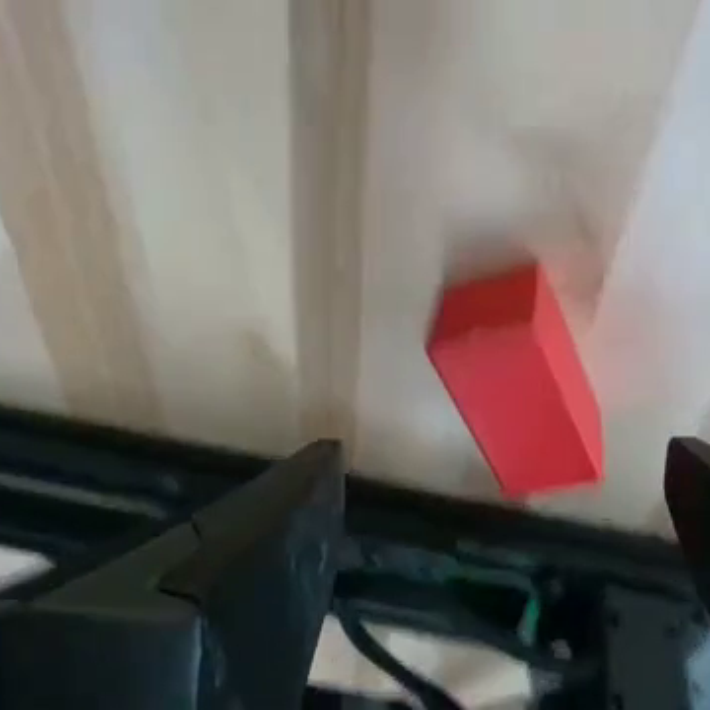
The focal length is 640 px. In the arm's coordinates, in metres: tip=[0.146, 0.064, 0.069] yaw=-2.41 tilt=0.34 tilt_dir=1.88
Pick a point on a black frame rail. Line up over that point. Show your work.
Black frame rail: pixel (48, 474)
Where the gripper would land: (535, 245)
Gap right in the picture ≈ -0.176 m
Gap up in the picture ≈ -0.102 m
Picture right, in the arm's axes = (cos(yaw), sin(yaw)) = (cos(-2.41), sin(-2.41)) = (-0.744, -0.668)
Picture up, in the arm's axes = (-sin(yaw), cos(yaw)) = (0.668, -0.744)
Move = gap right · picture right + gap up · picture up = -0.176 · (-0.744, -0.668) + (-0.102) · (0.668, -0.744) = (0.063, 0.193) m
Goal = tip + move = (0.146, 0.064) + (0.063, 0.193) = (0.209, 0.257) m
Length of the move = √(0.063² + 0.193²) = 0.203 m
Lined up before the move (within 0.02 m)? 0.203 ≥ 0.02, so no
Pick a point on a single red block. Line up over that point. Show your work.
Single red block: pixel (517, 379)
Where the gripper would land: (535, 245)
Gap right in the picture ≈ -0.002 m
Gap up in the picture ≈ -0.023 m
Picture right, in the arm's axes = (cos(yaw), sin(yaw)) = (cos(-2.41), sin(-2.41)) = (-0.744, -0.668)
Picture up, in the arm's axes = (-sin(yaw), cos(yaw)) = (0.668, -0.744)
Move = gap right · picture right + gap up · picture up = -0.002 · (-0.744, -0.668) + (-0.023) · (0.668, -0.744) = (-0.014, 0.018) m
Goal = tip + move = (0.146, 0.064) + (-0.014, 0.018) = (0.132, 0.082) m
Length of the move = √((-0.014)² + 0.018²) = 0.023 m
Lined up before the move (within 0.02 m)? 0.023 ≥ 0.02, so no
